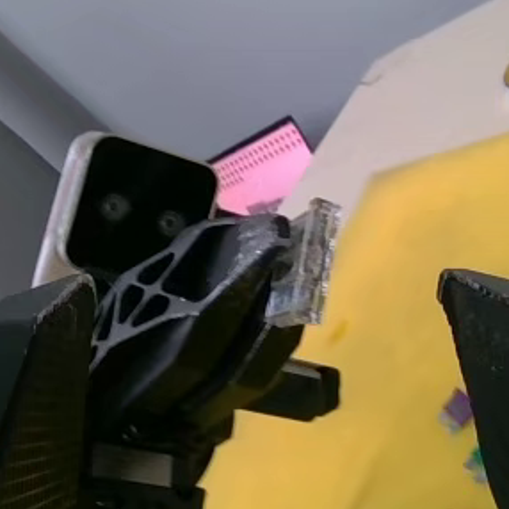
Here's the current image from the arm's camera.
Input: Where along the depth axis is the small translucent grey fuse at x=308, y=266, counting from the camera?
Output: 10.8 centimeters
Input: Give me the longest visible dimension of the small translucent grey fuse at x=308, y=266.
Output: 2.0 centimeters
